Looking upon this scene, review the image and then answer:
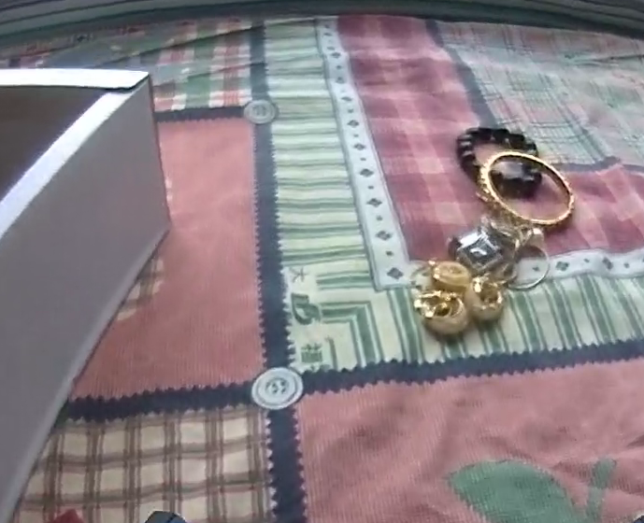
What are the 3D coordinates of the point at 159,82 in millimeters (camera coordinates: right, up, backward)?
(-139, 153, -461)

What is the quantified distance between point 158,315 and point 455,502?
0.566 ft

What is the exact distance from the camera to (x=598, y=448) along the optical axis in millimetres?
237

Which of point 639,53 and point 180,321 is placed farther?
point 639,53

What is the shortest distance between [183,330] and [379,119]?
0.232 m

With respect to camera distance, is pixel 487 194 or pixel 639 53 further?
pixel 639 53

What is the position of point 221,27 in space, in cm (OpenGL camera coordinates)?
(-10.2, 23.0, -52.8)

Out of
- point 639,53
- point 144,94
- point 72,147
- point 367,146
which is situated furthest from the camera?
point 639,53

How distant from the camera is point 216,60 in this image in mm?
484

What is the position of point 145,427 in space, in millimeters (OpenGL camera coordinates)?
(-81, -71, -243)

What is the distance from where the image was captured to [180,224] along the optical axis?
1.115ft

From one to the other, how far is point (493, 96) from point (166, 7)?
0.335m

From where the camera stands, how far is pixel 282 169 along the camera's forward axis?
377 mm

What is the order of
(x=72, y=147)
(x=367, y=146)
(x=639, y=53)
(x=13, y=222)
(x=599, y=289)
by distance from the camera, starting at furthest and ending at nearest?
(x=639, y=53) → (x=367, y=146) → (x=599, y=289) → (x=72, y=147) → (x=13, y=222)

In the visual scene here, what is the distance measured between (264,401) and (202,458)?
39 millimetres

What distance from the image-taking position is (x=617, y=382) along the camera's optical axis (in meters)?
0.264

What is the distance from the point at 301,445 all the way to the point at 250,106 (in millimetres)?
283

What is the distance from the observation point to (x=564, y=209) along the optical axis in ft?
1.188

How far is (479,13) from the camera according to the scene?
57.7 cm

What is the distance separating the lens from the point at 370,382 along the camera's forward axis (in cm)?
26.0

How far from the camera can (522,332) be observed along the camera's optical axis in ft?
0.939

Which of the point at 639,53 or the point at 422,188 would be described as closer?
the point at 422,188

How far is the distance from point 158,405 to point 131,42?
403 mm
